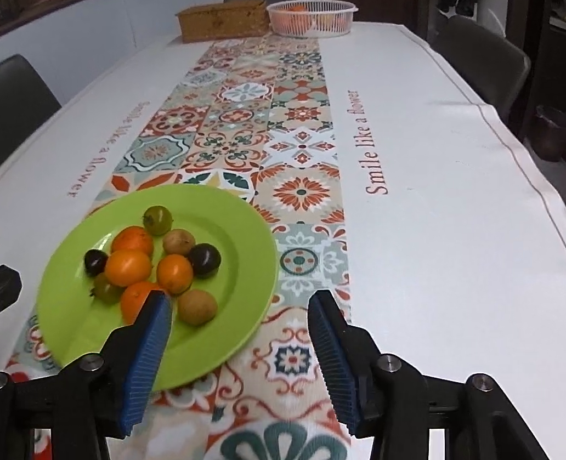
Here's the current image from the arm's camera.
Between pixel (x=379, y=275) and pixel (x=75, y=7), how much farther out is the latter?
Roughly 0.817 m
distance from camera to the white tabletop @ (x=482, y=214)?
Roughly 0.319 m
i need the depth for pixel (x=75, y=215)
Roughly 0.349 m
